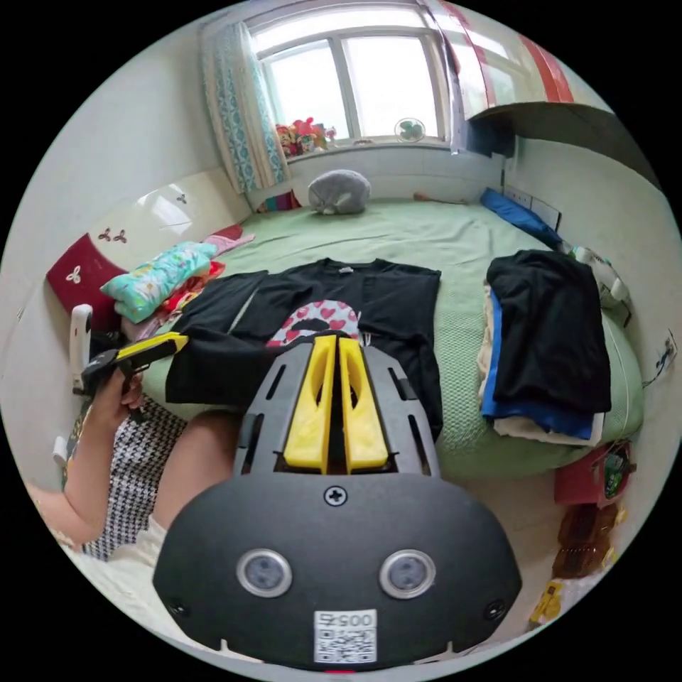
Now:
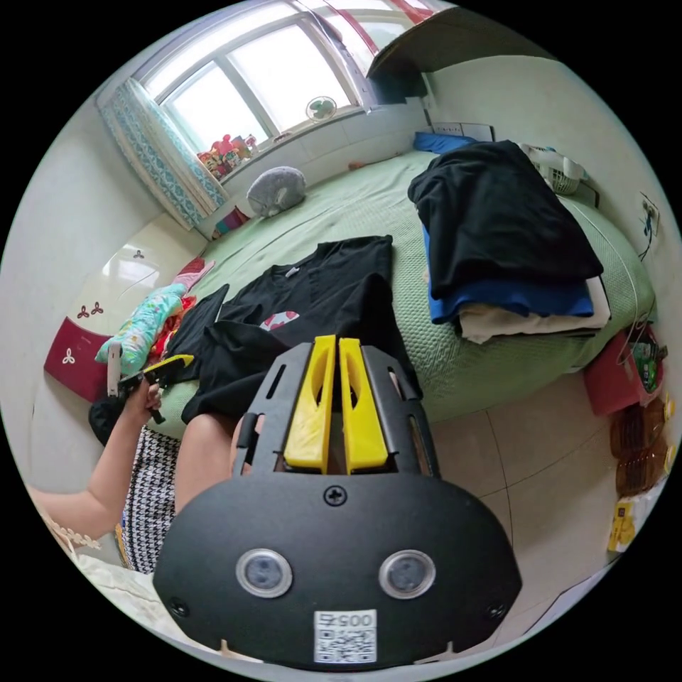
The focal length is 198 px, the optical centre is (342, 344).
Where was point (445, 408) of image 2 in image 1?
[452, 476]
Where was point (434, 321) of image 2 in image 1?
[483, 415]
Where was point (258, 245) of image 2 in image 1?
[305, 241]
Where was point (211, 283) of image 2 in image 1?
[246, 258]
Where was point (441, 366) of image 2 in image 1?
[466, 443]
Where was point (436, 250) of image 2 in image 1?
[510, 361]
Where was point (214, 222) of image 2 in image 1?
[265, 195]
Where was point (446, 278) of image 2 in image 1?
[510, 391]
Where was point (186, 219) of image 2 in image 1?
[240, 182]
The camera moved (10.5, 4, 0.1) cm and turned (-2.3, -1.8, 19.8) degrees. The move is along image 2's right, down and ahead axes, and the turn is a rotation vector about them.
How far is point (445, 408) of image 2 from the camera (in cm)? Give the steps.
In image 1: (452, 476)
Lens distortion: too large to triangulate
Estimated depth ≈ 25.4 cm
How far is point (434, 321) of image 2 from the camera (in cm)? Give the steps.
In image 1: (483, 415)
Lens distortion: too large to triangulate
Estimated depth ≈ 19.9 cm
